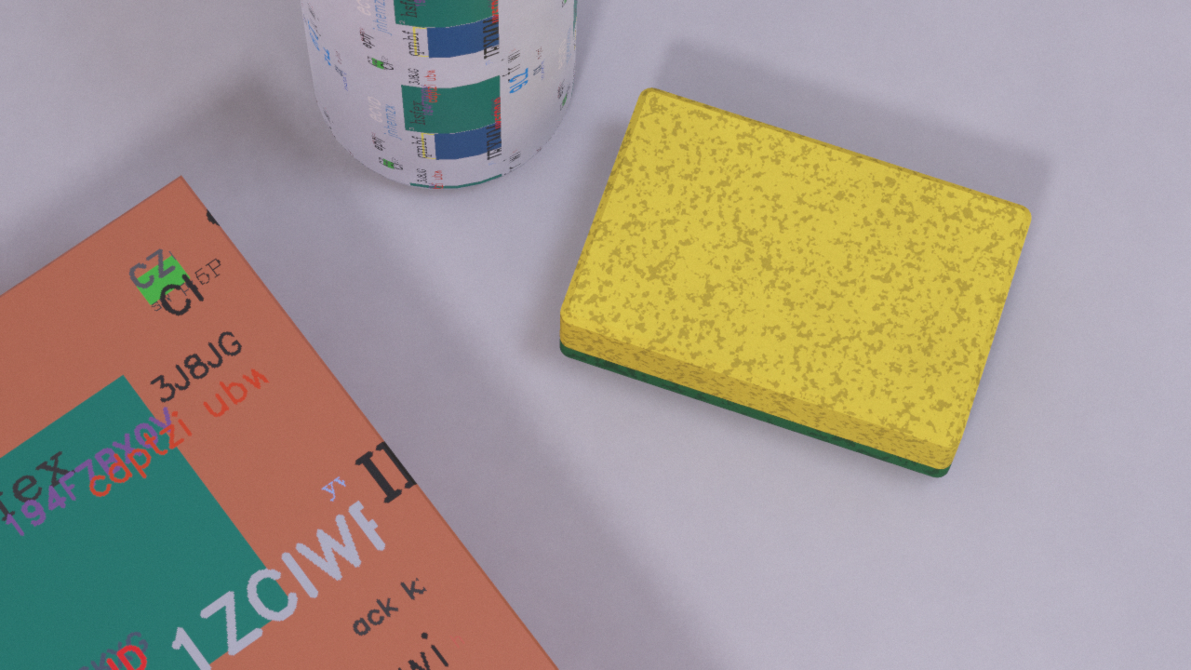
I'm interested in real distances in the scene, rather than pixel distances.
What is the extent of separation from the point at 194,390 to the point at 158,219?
0.043 metres

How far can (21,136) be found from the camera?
32.44 inches

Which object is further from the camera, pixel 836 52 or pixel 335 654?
pixel 836 52

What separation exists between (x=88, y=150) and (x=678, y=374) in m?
0.161

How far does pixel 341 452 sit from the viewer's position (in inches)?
29.10

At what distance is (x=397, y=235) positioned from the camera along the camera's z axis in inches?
32.15

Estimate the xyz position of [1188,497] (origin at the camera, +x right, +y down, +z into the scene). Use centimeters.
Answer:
(14.4, 3.9, 79.7)

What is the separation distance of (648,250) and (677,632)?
0.300ft

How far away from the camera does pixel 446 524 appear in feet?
2.409

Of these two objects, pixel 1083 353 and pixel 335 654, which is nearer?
pixel 335 654

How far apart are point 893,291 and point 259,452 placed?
0.520ft

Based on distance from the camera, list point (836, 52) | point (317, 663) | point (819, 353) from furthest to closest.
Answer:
point (836, 52), point (819, 353), point (317, 663)

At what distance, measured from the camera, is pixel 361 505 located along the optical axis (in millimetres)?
735

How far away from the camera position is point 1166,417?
2.638 ft

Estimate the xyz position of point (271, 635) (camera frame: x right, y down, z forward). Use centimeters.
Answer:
(-7.2, 6.6, 72.5)

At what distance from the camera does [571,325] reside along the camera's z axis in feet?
2.570

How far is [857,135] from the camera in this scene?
0.828 meters

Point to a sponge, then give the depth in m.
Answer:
(793, 282), 0.785 m
